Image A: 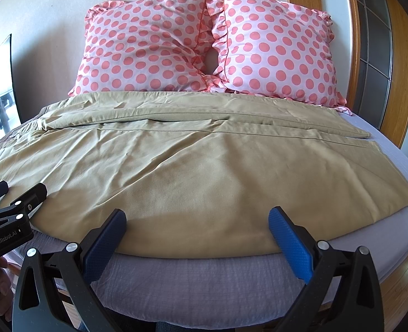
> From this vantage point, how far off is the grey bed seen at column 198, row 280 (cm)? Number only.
9
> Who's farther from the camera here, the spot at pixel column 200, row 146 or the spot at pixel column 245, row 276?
spot at pixel column 200, row 146
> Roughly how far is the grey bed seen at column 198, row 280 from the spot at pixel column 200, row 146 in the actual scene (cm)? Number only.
14
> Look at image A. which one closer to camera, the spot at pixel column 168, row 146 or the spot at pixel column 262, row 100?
spot at pixel column 168, row 146
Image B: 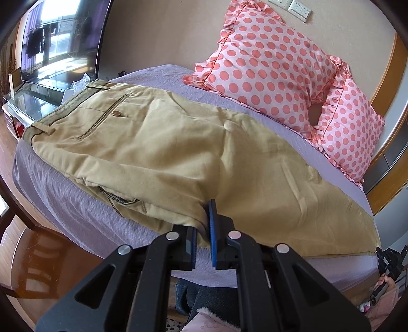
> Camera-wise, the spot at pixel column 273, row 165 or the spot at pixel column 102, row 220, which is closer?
spot at pixel column 102, row 220
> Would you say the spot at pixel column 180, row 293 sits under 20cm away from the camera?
Nope
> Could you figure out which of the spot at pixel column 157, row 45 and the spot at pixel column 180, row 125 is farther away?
spot at pixel column 157, row 45
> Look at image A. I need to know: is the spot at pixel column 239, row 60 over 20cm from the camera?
Yep
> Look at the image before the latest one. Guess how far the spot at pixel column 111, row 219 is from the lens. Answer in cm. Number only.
9
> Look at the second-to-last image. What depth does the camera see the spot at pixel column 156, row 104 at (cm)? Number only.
29
